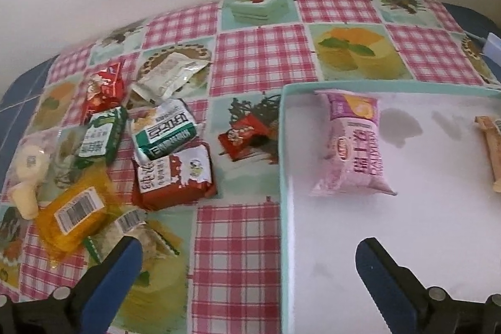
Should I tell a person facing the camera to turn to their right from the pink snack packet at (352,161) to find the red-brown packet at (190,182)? yes
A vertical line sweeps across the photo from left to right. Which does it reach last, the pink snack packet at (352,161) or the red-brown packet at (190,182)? the pink snack packet
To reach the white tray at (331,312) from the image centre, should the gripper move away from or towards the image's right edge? towards
